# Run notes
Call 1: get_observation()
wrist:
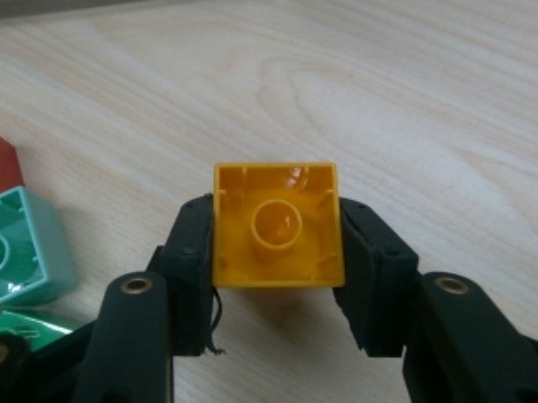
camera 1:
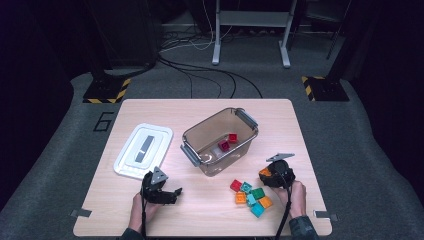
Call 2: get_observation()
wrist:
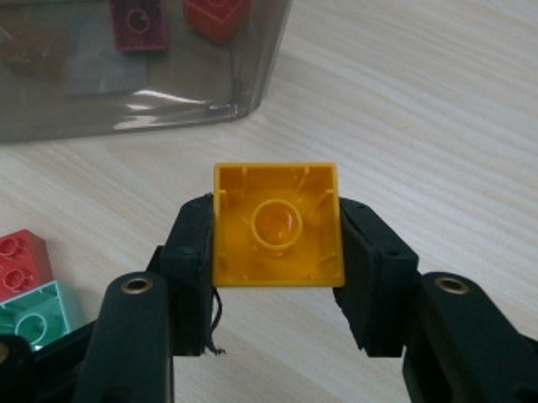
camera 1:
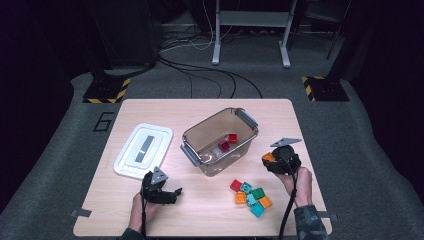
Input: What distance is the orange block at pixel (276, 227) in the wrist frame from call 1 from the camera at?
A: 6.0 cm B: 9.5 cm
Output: B
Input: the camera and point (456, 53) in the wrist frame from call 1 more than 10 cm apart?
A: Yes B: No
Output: A
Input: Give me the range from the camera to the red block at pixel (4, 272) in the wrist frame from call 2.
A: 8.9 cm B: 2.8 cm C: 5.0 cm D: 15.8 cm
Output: D
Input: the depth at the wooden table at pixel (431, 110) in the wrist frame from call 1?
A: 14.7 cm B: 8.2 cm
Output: A
